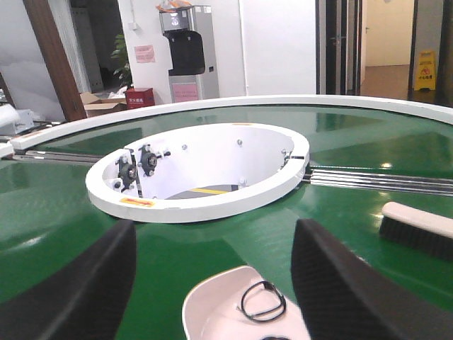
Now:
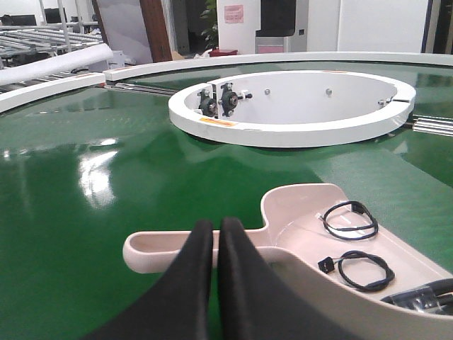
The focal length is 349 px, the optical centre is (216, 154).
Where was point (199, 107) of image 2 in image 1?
[118, 175]
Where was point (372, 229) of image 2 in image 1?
[281, 309]
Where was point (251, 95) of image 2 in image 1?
[169, 153]
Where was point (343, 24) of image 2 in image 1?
[248, 60]
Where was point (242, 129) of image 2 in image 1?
[162, 208]
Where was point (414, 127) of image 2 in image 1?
[311, 179]
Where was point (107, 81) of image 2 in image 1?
[16, 151]
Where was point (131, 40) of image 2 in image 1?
[38, 96]
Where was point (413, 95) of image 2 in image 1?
[307, 149]
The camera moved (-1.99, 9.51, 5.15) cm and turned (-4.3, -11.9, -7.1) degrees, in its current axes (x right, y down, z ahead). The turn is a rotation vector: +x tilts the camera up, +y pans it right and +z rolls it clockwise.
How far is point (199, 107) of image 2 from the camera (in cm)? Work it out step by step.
Match in image 1: (118, 175)
Lens distortion: small
With the camera's turn undone = (118, 175) rotated by (4.3, 11.9, 7.1) degrees = (193, 141)
Disparity in y = 141 - 107 = 34 px
Pixels from centre = 141 - 154 = -13 px
Depth = (focal length * move down - pixels from centre * move ahead) / disparity = (349 * 9.51 - (-13) * 5.15) / 34 = (3318.99 - (-66.95)) / 34 = 3385.94 / 34 = 99.6 cm
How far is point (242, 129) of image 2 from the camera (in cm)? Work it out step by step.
Match in image 1: (162, 208)
Lens distortion: small
With the camera's turn undone = (162, 208) rotated by (4.3, 11.9, 7.1) degrees = (230, 178)
Disparity in y = 178 - 129 = 49 px
Pixels from centre = 178 - 154 = 24 px
Depth = (focal length * move down - pixels from centre * move ahead) / disparity = (349 * 9.51 - 24 * 5.15) / 49 = (3318.99 - 123.6) / 49 = 3195.39 / 49 = 65.2 cm
